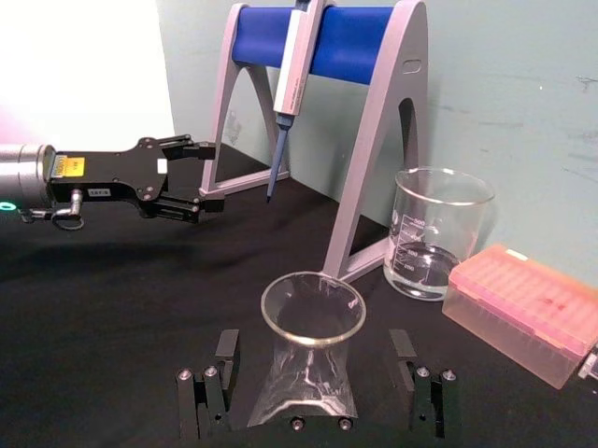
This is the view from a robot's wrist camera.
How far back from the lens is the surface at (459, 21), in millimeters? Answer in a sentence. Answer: Looking through the camera, the surface at (459, 21) is about 367 millimeters away.
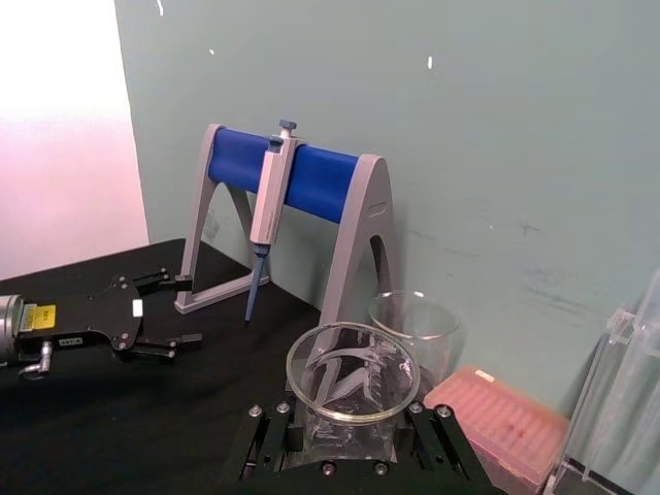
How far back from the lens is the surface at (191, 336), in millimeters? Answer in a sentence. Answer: Looking through the camera, the surface at (191, 336) is about 383 millimeters away.
